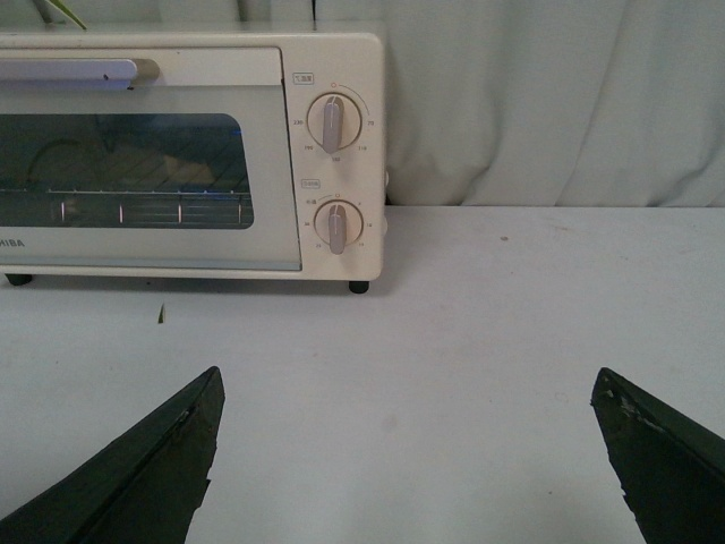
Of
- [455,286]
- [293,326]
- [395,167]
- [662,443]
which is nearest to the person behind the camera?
[662,443]

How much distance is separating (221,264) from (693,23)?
488mm

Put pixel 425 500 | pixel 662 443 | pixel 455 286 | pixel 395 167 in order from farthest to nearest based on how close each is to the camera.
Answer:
pixel 395 167 → pixel 455 286 → pixel 425 500 → pixel 662 443

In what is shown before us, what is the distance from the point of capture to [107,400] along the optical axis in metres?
0.290

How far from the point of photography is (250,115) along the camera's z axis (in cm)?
29.5

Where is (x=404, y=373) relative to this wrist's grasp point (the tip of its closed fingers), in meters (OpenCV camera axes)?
(0.021, 0.043, 0.211)

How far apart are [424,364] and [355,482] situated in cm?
10.3

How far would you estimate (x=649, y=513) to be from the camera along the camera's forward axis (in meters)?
0.083

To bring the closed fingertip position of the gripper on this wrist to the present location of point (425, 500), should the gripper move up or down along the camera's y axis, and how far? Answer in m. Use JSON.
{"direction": "down", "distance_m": 0.094}

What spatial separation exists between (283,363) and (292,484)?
0.095 m

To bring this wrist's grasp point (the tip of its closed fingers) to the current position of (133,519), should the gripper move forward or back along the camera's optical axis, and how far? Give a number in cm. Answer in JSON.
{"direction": "back", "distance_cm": 3.3}

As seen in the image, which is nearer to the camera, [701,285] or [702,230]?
[701,285]

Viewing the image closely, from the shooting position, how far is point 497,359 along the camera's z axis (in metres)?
0.324

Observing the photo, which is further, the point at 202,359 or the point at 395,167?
the point at 395,167

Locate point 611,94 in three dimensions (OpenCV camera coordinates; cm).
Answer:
(25.6, -18.9, 46.1)

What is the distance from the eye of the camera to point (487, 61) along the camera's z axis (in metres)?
0.445

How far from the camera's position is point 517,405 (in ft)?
0.947

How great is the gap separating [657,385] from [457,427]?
14.7 cm

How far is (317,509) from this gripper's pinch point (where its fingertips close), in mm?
164

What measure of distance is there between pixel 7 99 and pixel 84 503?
0.332 metres

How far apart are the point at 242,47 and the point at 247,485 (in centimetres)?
25.5

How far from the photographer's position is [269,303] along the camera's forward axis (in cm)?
37.7

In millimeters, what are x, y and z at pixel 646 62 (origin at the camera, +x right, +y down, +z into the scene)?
(281, -213, 442)

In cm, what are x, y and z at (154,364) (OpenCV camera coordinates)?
(-14.7, 6.1, 31.7)

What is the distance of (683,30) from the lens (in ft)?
1.399

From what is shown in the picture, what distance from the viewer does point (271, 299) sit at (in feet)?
1.252
